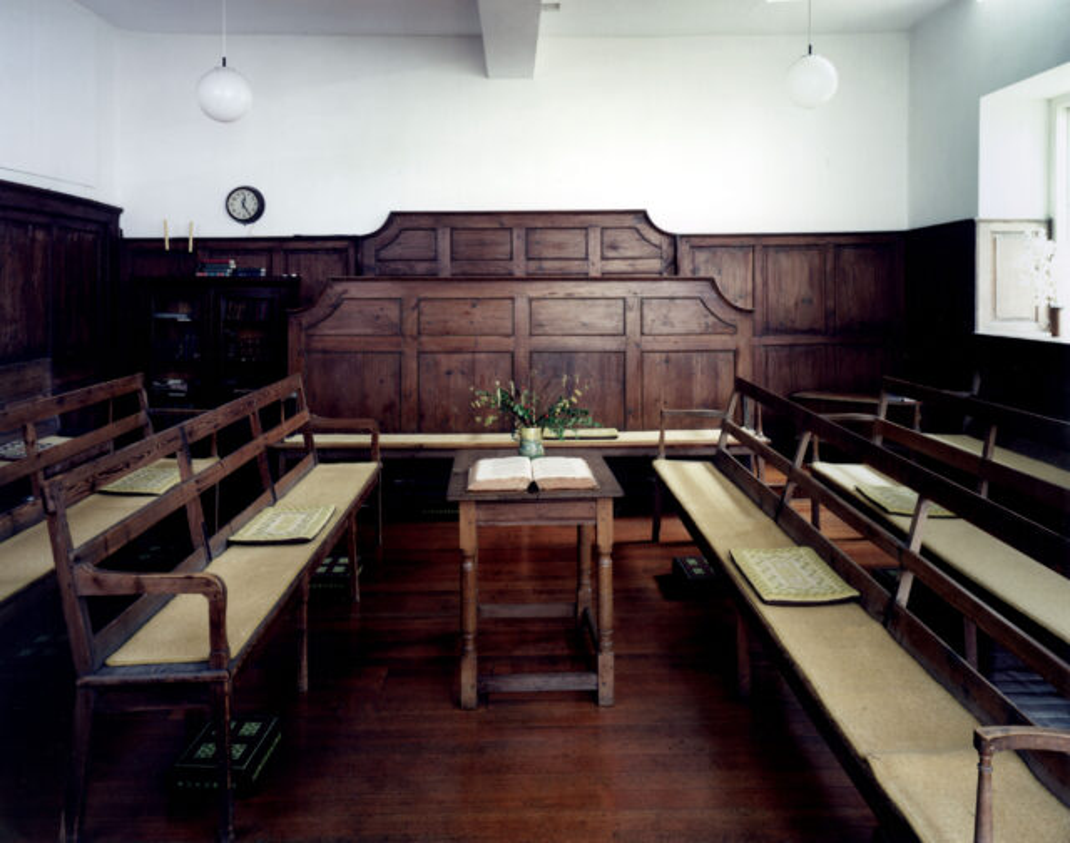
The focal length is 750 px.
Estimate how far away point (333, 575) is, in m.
3.812
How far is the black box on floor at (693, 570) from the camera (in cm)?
391.6
